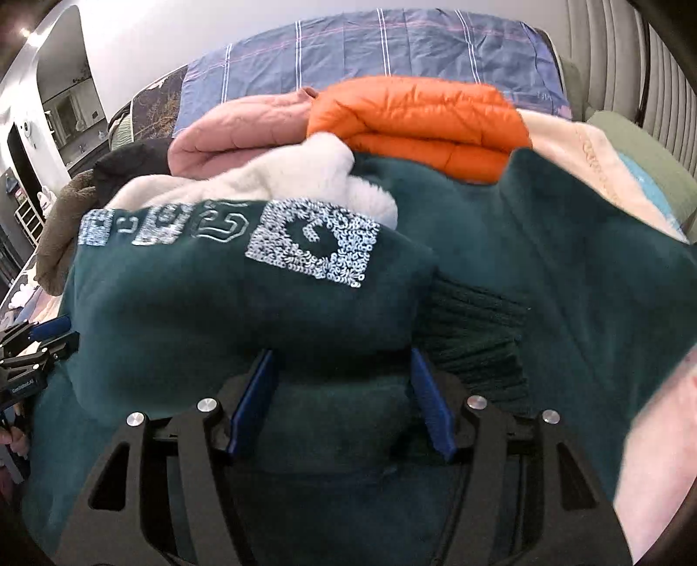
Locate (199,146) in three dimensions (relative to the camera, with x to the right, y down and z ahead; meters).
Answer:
(-0.175, -0.169, 0.255)

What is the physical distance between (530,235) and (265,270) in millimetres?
142

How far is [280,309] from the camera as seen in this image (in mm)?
107

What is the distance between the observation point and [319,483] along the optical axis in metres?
0.09

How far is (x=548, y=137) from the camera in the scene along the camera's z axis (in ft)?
1.22

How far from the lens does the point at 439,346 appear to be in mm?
113

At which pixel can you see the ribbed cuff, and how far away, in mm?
(474,335), 111 mm

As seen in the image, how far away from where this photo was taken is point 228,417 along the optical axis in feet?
0.23

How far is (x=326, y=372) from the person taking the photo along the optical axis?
0.368 ft

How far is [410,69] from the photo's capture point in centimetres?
64.9

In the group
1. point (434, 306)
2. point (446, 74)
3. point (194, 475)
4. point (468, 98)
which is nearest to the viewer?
point (194, 475)

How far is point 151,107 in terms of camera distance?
826 mm

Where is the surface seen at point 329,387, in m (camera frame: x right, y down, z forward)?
(-0.007, 0.043, 0.109)

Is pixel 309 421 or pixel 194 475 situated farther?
pixel 309 421

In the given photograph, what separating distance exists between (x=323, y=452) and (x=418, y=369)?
52mm

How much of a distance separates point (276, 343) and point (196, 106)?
3.856 ft

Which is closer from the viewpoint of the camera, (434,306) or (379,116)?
(434,306)

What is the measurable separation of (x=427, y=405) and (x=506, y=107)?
0.28 metres
